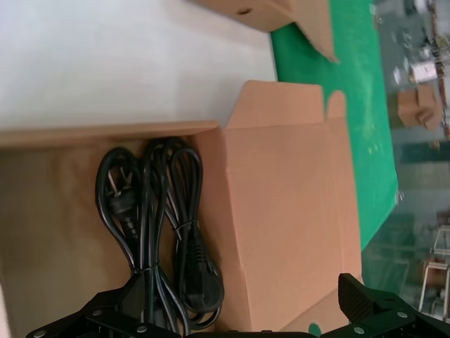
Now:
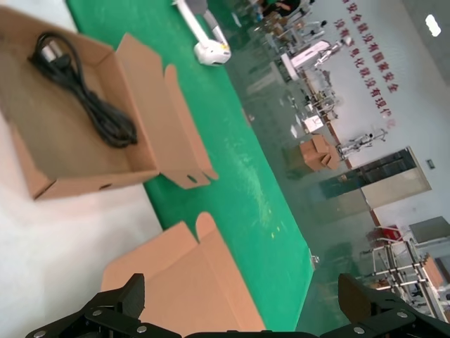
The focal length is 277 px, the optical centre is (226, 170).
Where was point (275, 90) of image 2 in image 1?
[391, 22]
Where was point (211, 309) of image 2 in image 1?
[322, 168]
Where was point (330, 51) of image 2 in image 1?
out of view
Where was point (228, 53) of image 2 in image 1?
out of view
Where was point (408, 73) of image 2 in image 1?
out of view
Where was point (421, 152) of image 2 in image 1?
out of view
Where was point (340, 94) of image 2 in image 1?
out of view
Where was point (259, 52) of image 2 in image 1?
out of view
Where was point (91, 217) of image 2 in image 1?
[222, 42]
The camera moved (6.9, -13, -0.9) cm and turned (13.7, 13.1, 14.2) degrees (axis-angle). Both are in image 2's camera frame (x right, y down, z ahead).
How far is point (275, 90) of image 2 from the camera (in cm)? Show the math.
In image 1: (391, 22)
Lens distortion: small
Corrected for the turn = (391, 22) rotated by (-13.7, -13.1, -14.2) degrees = (278, 85)
Disparity in y = 85 − 90 = -5 px, too small to triangulate
Depth by eye ≈ 497.6 cm
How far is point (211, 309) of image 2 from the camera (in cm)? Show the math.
In image 1: (322, 168)
Lens distortion: small
Corrected for the turn = (322, 168) rotated by (-13.7, -13.1, -14.2) degrees = (261, 218)
Disparity in y = 218 − 309 = -91 px
Pixels from centre = 218 − 170 = 48 px
Depth = (focal length × move down − pixels from centre × move ahead) / disparity = (277 × (-13) − 48 × (-0.9)) / (-91) = (-3601 − (-43.2)) / (-91) = -3557.8 / (-91) = 39.1 cm
